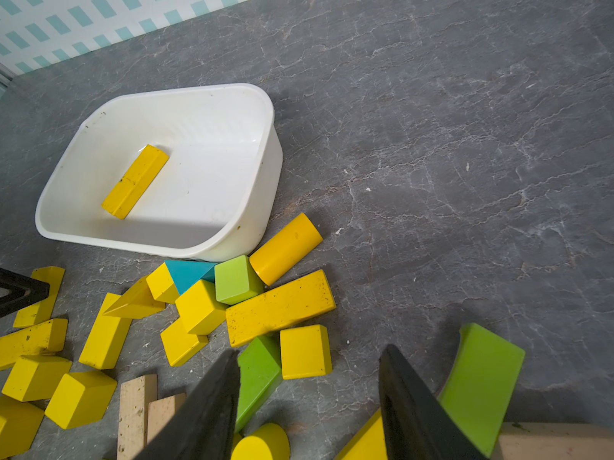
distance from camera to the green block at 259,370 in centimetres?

18.4 cm

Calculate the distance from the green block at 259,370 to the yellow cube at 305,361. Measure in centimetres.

3.5 cm

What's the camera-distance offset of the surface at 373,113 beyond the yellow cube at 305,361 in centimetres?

9.6 cm

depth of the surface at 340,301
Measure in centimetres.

21.5 cm

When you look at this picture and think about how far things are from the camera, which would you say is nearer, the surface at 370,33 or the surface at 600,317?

the surface at 600,317

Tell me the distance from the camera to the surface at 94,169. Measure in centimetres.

31.2 cm

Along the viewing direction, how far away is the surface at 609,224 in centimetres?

18.6 cm

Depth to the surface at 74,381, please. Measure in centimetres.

21.7 cm

